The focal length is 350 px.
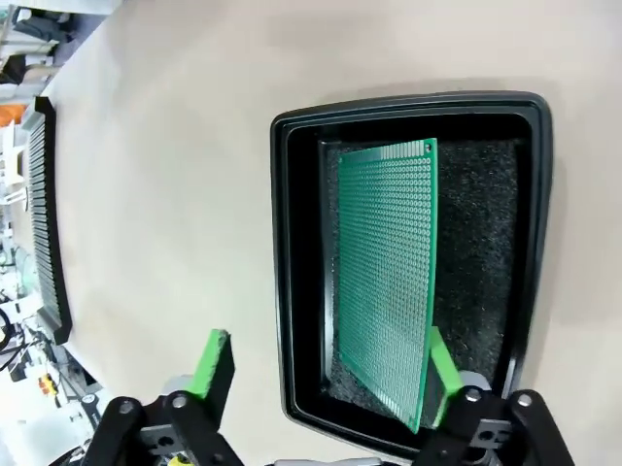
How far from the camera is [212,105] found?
0.255 meters

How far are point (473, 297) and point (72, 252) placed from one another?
59.8 cm

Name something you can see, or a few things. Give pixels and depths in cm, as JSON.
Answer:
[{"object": "shallow black tray", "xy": [293, 292], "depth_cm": 19.5}, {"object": "green PCB", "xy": [388, 282], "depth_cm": 15.5}]

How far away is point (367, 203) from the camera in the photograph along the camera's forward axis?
6.57 inches

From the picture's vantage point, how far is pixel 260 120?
0.230 meters

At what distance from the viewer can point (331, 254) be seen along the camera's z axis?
199mm

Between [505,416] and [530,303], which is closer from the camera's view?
[505,416]

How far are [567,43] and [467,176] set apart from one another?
0.090 metres

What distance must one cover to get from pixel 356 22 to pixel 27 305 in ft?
6.709

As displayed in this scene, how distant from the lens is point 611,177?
11.8cm

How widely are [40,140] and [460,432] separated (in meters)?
0.764

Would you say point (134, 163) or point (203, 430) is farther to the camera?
point (134, 163)

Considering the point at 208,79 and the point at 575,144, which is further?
the point at 208,79

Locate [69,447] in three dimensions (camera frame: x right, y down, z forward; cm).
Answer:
(-61.1, 51.9, 61.4)

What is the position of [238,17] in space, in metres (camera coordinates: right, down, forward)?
(-0.057, -0.173, 0.229)

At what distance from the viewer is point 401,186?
14.1 centimetres

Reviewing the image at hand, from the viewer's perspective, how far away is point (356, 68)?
18.4 cm

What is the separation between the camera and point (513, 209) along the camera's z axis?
0.456 ft
